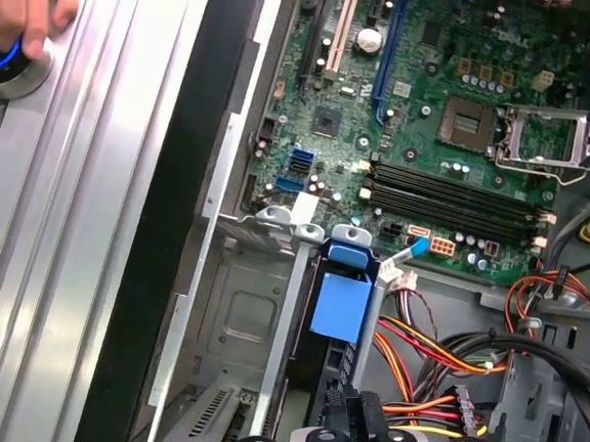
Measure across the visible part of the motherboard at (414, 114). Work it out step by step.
Physical span ≈ 24.3 cm
Edges: (275, 79), (570, 155)
Span in the image = √((570 − 275)² + (155 − 79)²) = 305 px
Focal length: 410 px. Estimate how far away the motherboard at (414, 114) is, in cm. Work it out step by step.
Depth = focal length × physical span ÷ span in the image = 410 × 24.3 ÷ 305 = 32.7 cm
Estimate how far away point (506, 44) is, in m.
0.34
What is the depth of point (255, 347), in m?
0.32
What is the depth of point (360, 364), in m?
0.18
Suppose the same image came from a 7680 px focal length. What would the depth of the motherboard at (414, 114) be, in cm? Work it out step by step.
Depth = focal length × physical span ÷ span in the image = 7680 × 24.3 ÷ 305 = 611.9 cm
